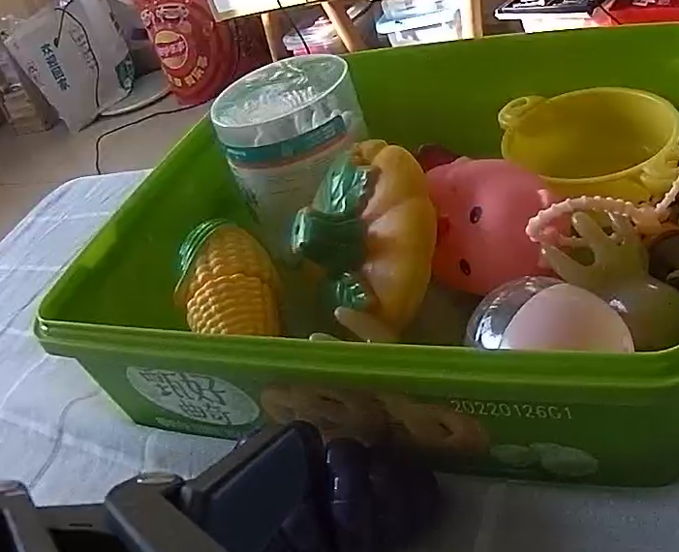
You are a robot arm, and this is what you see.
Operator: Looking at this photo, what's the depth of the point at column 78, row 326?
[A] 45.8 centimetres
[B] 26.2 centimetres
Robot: B
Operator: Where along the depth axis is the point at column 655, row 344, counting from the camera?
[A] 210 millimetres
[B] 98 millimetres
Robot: A
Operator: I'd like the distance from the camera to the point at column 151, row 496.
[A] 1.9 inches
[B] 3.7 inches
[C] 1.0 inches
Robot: B
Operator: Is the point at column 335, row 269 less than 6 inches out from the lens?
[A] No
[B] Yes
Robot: A
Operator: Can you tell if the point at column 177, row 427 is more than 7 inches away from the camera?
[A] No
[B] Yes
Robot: B
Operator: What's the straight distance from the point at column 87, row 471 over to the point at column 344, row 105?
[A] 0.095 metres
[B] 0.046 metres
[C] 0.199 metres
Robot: C
